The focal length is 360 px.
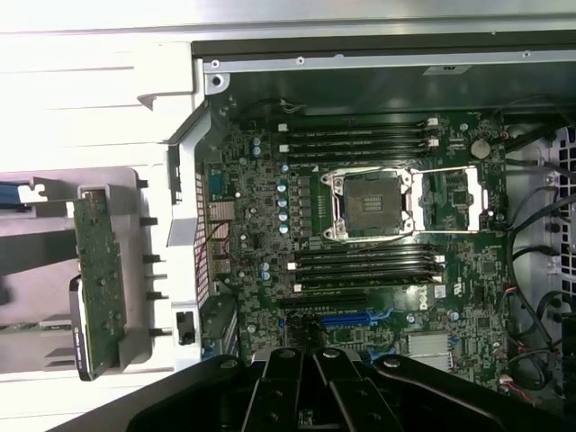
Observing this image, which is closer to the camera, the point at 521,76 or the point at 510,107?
the point at 521,76

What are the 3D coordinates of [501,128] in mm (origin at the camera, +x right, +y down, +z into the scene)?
(221, -95, 361)

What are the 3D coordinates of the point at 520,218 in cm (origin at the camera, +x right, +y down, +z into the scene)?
(24.5, -0.2, 36.8)

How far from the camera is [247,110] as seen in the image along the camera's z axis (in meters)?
0.309

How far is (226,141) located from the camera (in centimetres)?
35.4

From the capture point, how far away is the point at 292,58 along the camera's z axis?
0.679 ft

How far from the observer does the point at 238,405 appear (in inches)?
3.87

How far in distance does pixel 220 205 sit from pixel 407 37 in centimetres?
20.1

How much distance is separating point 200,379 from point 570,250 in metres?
0.415

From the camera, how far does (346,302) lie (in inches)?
14.22

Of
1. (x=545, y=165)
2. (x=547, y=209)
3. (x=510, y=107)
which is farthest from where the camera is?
(x=545, y=165)

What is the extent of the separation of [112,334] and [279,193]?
208 millimetres

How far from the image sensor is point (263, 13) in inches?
14.48

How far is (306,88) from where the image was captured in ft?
0.850

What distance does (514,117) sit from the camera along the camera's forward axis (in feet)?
1.209

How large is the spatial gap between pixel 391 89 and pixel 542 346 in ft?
1.006

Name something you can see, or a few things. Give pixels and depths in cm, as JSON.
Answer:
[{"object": "gpu", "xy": [97, 271], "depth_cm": 31.1}]

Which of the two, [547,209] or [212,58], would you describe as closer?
[212,58]
